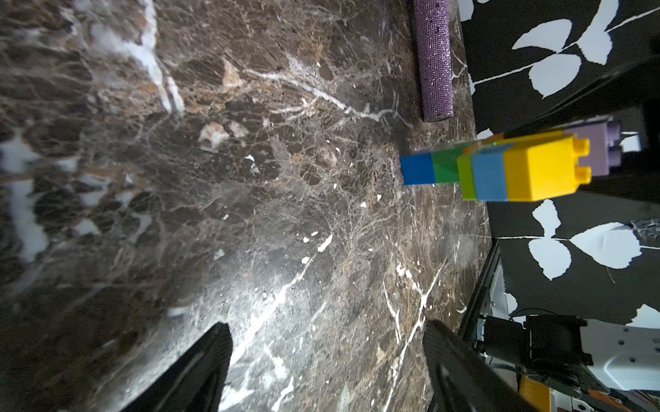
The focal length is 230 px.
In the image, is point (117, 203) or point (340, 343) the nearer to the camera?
point (117, 203)

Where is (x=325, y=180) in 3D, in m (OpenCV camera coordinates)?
(0.001, -0.014, 0.183)

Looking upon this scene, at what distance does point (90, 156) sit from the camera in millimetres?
91

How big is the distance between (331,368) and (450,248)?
286 mm

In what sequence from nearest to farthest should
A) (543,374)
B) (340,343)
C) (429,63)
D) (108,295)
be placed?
(108,295), (340,343), (429,63), (543,374)

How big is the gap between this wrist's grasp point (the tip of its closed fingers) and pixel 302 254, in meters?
0.070

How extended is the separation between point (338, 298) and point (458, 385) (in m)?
0.117

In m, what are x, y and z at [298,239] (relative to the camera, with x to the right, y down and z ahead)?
(-0.018, 0.026, 0.160)

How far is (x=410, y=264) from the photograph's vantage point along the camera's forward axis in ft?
0.898

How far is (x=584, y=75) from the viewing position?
472mm

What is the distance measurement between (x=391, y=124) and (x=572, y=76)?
0.520 m

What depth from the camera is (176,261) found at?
109 mm

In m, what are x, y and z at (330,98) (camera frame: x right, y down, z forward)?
(0.006, -0.080, 0.193)

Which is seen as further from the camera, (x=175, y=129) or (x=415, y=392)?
(x=415, y=392)

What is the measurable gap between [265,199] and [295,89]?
0.079 meters

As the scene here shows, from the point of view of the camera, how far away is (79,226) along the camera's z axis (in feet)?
0.288

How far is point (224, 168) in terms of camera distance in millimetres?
128

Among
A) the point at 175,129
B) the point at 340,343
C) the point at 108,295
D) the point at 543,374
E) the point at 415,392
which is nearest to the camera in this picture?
the point at 108,295

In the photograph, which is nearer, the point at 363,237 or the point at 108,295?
the point at 108,295

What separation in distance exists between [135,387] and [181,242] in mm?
57

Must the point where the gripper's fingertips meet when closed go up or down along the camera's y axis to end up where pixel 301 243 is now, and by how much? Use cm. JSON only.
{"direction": "up", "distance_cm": 2.2}

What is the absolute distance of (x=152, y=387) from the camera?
6.4cm

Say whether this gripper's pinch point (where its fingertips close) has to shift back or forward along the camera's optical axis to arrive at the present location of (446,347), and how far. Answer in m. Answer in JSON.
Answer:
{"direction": "back", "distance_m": 0.017}

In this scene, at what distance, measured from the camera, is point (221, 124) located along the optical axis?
0.421 feet

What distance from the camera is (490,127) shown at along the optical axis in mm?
596

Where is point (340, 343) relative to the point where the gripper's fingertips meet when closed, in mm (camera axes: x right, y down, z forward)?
(13, 57, 88)

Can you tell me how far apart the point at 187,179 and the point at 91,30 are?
65 mm
